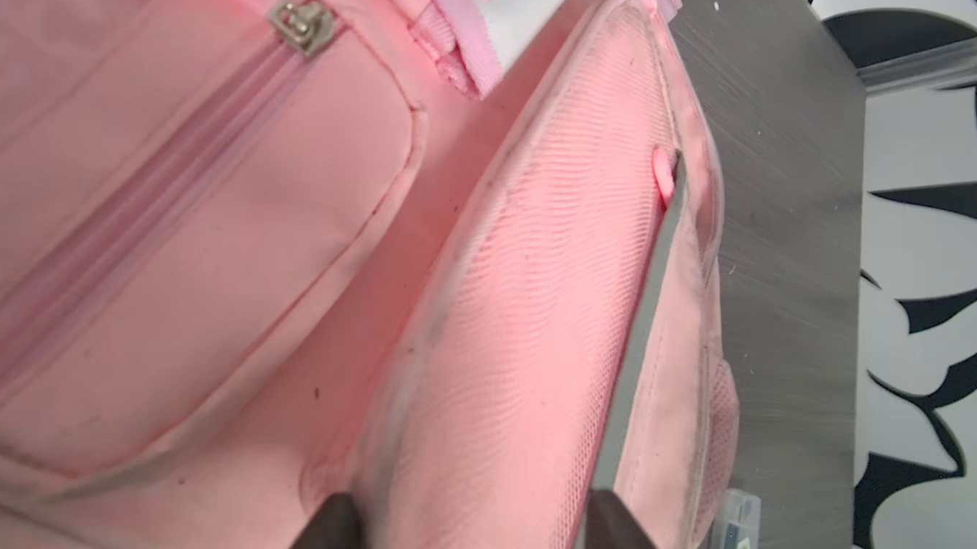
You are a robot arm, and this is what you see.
**Question:** Because of the zip at x=69, y=285, which side of the frame is the safe lane, right or left?
[a] right [b] left
**Answer:** [a]

**Question:** Which border of the frame, left or right, lies nearest the bag at x=239, y=169?
[a] left [b] right
**Answer:** [a]

